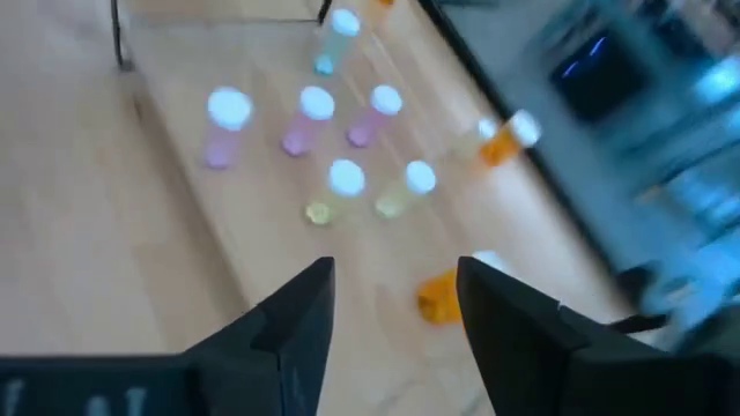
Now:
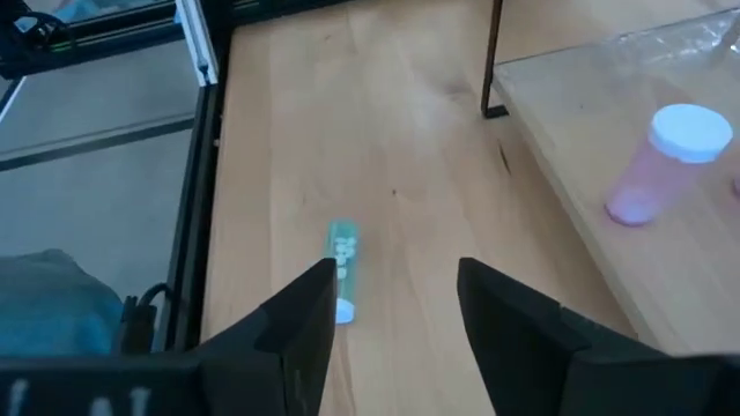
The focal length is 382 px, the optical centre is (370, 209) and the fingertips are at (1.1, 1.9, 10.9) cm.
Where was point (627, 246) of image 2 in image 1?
[214, 185]
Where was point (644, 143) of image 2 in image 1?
[209, 116]
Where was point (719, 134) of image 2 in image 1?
[241, 112]
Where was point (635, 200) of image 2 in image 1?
[216, 151]
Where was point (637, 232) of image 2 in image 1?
[221, 173]
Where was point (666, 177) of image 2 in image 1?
[225, 138]
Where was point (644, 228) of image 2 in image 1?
[226, 170]
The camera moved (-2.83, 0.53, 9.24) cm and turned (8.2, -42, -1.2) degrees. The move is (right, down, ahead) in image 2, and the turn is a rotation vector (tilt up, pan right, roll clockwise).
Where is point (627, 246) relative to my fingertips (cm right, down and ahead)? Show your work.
Same point in image 1: (214, 185)
Lens distortion: small
With the camera's turn undone = (214, 185) rotated by (-8.2, 42, 1.2) degrees = (508, 242)
Disparity in x = 508 − 627 = -119 px
Pixels from centre = 508 − 370 = 138 px
Depth = (focal length × move right − pixels from centre × move ahead) / disparity = (382 × (-2.83) − 138 × 9.24) / (-119) = (-1081.06 − 1275.12) / (-119) = -2356.18 / (-119) = 19.8 cm
Right of the camera ≈ 13.5 cm
Down from the camera ≈ 2.0 cm
Offset = (right, down, depth) − fingertips = (13.5, 2.0, 19.8) − (1.1, 1.9, 10.9) = (12.4, 0.1, 8.9) cm
Would the fingertips close on that exact spot? no
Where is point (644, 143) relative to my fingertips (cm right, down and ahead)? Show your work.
Same point in image 1: (209, 116)
Lens distortion: small
With the camera's turn undone = (209, 116) rotated by (-8.2, 42, 1.2) degrees = (505, 176)
Disparity in x = 505 − 644 = -139 px
Pixels from centre = 505 − 370 = 135 px
Depth = (focal length × move right − pixels from centre × move ahead) / disparity = (382 × (-2.83) − 135 × 9.24) / (-139) = (-1081.06 − 1247.4) / (-139) = -2328.46 / (-139) = 16.8 cm
Right of the camera ≈ 12.3 cm
Down from the camera ≈ -2.9 cm
Offset = (right, down, depth) − fingertips = (12.3, -2.9, 16.8) − (1.1, 1.9, 10.9) = (11.2, -4.8, 5.9) cm
Would the fingertips close on that exact spot? no
